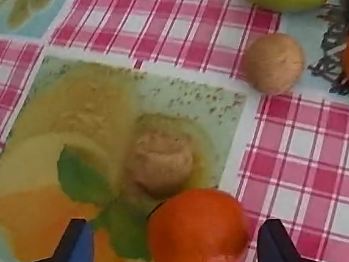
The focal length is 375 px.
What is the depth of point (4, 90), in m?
0.199
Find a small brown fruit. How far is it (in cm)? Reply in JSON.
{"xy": [275, 64], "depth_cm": 14.1}
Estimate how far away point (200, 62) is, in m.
0.173
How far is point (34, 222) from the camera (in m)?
0.163
